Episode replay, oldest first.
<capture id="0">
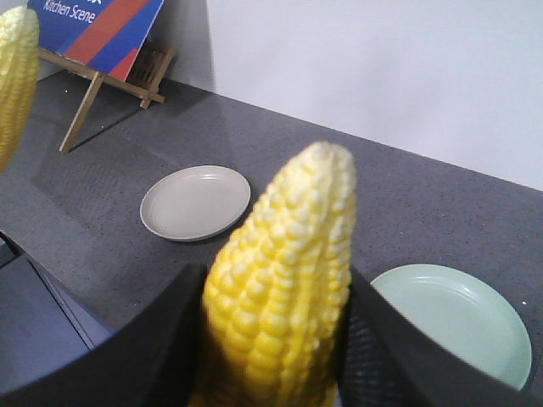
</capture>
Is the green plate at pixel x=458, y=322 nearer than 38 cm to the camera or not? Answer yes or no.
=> No
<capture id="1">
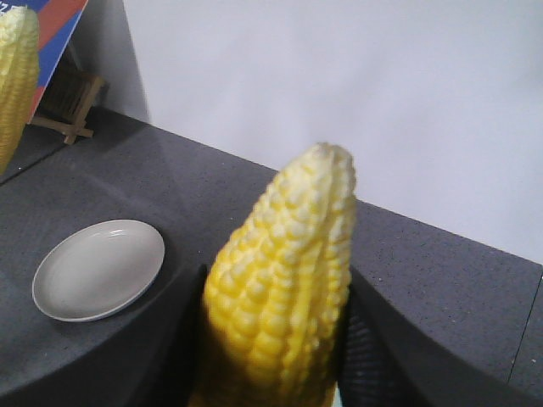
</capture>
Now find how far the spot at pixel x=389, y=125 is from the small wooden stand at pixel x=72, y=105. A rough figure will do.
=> Somewhere around 81 cm.
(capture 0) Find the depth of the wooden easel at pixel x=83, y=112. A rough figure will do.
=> Approximately 99 cm.
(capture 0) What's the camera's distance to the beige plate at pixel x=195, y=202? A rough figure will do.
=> The camera is 81 cm from the beige plate at pixel x=195, y=202.
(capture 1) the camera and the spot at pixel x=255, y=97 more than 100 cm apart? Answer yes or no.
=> No
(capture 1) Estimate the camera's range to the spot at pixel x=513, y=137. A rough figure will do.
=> Maybe 56 cm.
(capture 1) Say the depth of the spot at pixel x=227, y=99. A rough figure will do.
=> The spot at pixel x=227, y=99 sits about 85 cm away.
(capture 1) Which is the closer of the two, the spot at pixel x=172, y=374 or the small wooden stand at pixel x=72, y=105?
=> The spot at pixel x=172, y=374 is closest.
